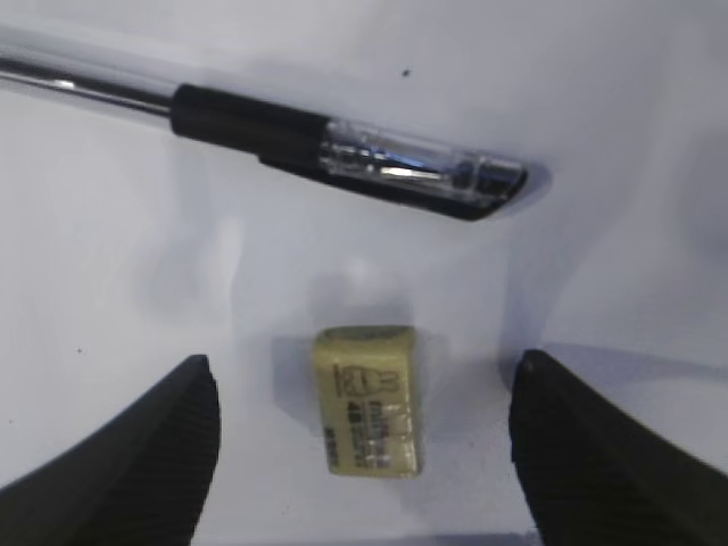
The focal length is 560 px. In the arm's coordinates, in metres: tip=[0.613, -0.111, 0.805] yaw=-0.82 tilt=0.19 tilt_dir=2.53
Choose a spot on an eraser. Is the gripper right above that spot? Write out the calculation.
Eraser: pixel (370, 397)
Where the gripper would land: (360, 367)
Gap right in the image: about 0.003 m
Gap up in the image: about -0.004 m
Image right, in the arm's axes = (cos(yaw), sin(yaw)) = (cos(-0.82), sin(-0.82)) = (0.682, -0.731)
Image up, in the arm's axes = (-sin(yaw), cos(yaw)) = (0.731, 0.682)
Move = gap right * image right + gap up * image up = 0.003 * (0.682, -0.731) + (-0.004) * (0.731, 0.682) = (-0.001, -0.005) m
New position = tip + move = (0.613, -0.111) + (-0.001, -0.005) = (0.612, -0.116) m
Length of the move = sqrt((-0.001)^2 + (-0.005)^2) = 0.005 m
Lined up (within 0.02 m)? 0.005 < 0.02, so yes
